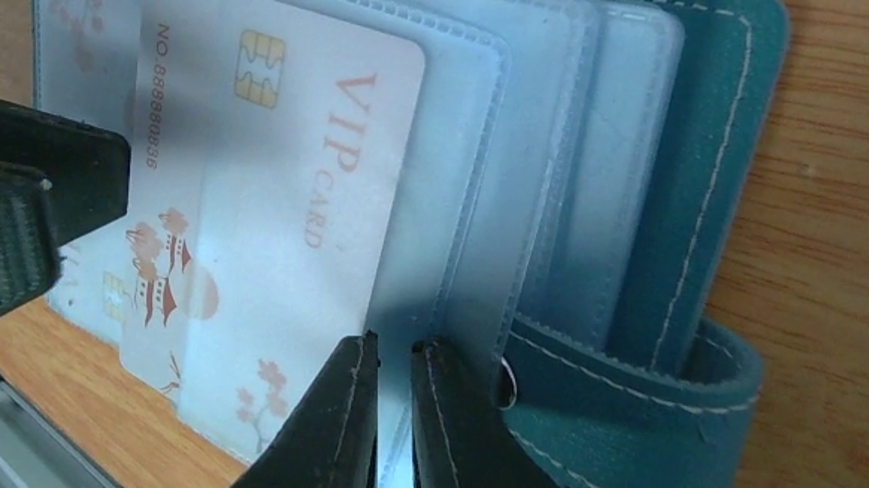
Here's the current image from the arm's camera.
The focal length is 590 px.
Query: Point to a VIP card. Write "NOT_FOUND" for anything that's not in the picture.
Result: (291, 148)
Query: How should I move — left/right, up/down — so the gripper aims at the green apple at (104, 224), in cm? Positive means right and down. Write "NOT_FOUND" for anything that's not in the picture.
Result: NOT_FOUND
